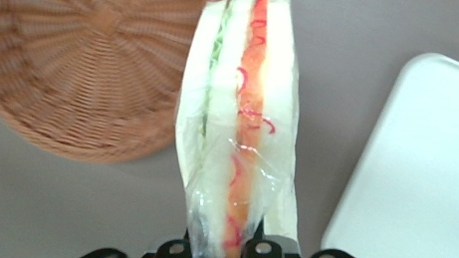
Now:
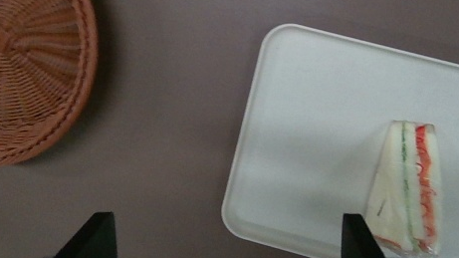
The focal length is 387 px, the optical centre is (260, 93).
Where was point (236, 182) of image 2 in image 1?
[343, 213]
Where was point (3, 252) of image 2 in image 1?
[67, 249]
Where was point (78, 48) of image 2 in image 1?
hidden
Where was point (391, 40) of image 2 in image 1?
out of view
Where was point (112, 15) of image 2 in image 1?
hidden
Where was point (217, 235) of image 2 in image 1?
out of view
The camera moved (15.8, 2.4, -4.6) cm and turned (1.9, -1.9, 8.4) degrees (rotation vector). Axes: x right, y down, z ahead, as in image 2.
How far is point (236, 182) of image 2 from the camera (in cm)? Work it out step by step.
Same point in image 1: (343, 213)
Lens distortion: small
Corrected for the turn = (343, 213) rotated by (-1.9, 1.9, -8.4) degrees = (375, 214)
Disparity in x = 375 - 236 = 139 px
Pixels from centre = 375 - 260 = 115 px
Depth = (focal length · move right - pixels from centre · move ahead) / disparity = (387 · 15.8 - 115 · (-4.6)) / 139 = (6114.6 - (-529)) / 139 = 6643.6 / 139 = 47.8 cm
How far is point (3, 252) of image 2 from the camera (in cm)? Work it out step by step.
Same point in image 1: (67, 249)
Lens distortion: small
Corrected for the turn = (67, 249) rotated by (-1.9, 1.9, -8.4) degrees = (106, 287)
Disparity in x = 106 - 3 = 103 px
Pixels from centre = 106 - 260 = -154 px
Depth = (focal length · move right - pixels from centre · move ahead) / disparity = (387 · 15.8 - (-154) · (-4.6)) / 103 = (6114.6 - 708.4) / 103 = 5406.2 / 103 = 52.5 cm
